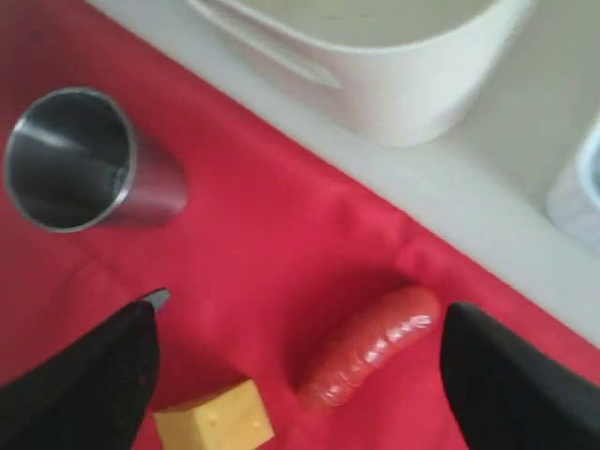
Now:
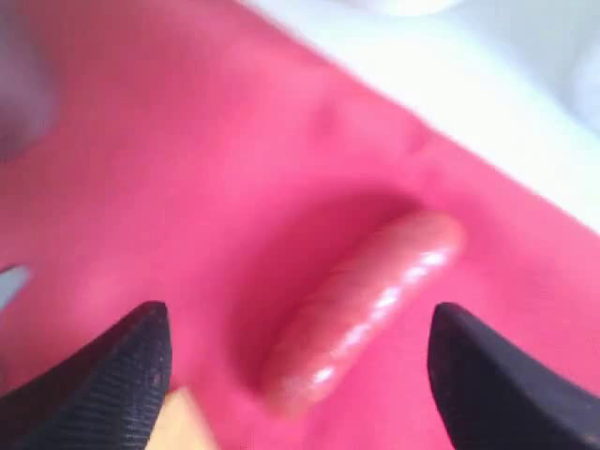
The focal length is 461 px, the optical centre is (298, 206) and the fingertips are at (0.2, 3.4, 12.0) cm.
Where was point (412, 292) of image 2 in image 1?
[398, 342]
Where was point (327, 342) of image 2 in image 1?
[339, 367]
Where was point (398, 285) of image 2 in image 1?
[388, 336]
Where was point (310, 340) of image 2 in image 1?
[330, 363]
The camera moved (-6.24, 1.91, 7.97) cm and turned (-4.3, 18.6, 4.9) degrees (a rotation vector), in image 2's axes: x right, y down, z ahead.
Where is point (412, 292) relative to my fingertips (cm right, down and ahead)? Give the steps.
In image 1: (398, 342)
Lens distortion: small
With the camera's turn undone = (398, 342) rotated by (4.3, -18.6, -4.9) degrees = (256, 300)
Shift in x = 256 - 412 = -156 px
Pixels from centre = 256 - 298 = -42 px
Depth = (focal length × move right - pixels from centre × move ahead) / shift = (461 × (-6.24) - (-42) × 7.97) / (-156) = (-2876.64 - (-334.74)) / (-156) = -2541.9 / (-156) = 16.3 cm
Right of the camera = (x - centre x) × depth / focal length = (412 - 298) × 16.3 / 461 = 4.0 cm
Down from the camera = (y - centre y) × depth / focal length = (292 - 206) × 16.3 / 461 = 3.0 cm
From the fingertips = (right, down, depth) - fingertips = (4.0, 3.0, 16.3) - (0.2, 3.4, 12.0) = (3.8, -0.4, 4.3) cm
Would the fingertips close on that exact spot? no
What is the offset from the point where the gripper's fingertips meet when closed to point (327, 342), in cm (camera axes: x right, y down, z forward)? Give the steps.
In image 1: (339, 367)
Lens distortion: small
With the camera's turn undone = (339, 367) rotated by (4.3, -18.6, -4.9) degrees = (200, 334)
Shift in x = 200 - 327 = -127 px
Pixels from centre = 200 - 298 = -98 px
Depth = (focal length × move right - pixels from centre × move ahead) / shift = (461 × (-6.24) - (-98) × 7.97) / (-127) = (-2876.64 - (-781.06)) / (-127) = -2095.58 / (-127) = 16.5 cm
Right of the camera = (x - centre x) × depth / focal length = (327 - 298) × 16.5 / 461 = 1.0 cm
Down from the camera = (y - centre y) × depth / focal length = (342 - 206) × 16.5 / 461 = 4.9 cm
From the fingertips = (right, down, depth) - fingertips = (1.0, 4.9, 16.5) - (0.2, 3.4, 12.0) = (0.8, 1.5, 4.5) cm
Would the fingertips close on that exact spot? no
